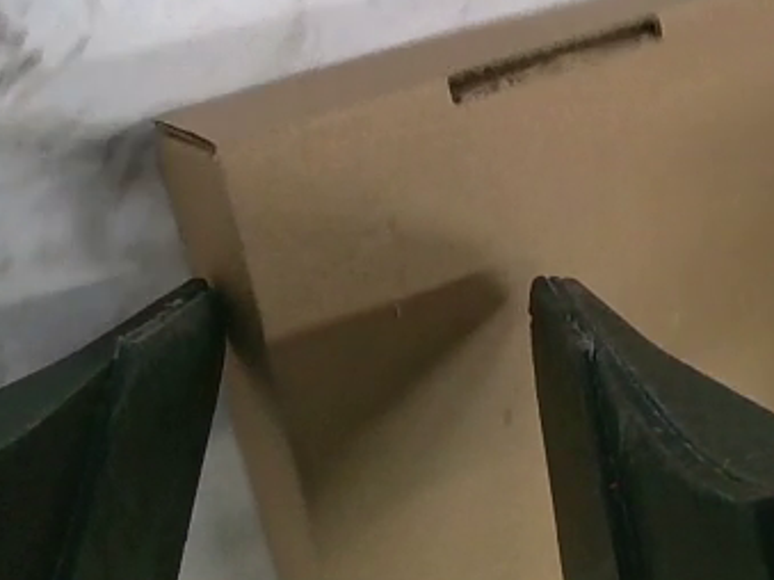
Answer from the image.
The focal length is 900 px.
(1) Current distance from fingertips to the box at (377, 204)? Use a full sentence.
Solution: The Euclidean distance from the gripper fingertips to the box at (377, 204) is 1.9 cm.
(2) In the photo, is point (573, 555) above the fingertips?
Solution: No.
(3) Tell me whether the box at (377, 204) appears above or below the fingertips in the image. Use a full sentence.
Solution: In the image, the box at (377, 204) is above the fingertips.
